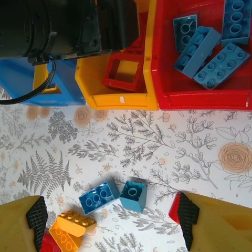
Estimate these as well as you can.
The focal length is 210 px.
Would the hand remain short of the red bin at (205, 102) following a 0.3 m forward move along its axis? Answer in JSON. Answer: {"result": false}
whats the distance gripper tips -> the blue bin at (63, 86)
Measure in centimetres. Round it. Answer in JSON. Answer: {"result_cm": 26}
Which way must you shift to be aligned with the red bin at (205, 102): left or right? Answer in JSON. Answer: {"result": "right"}
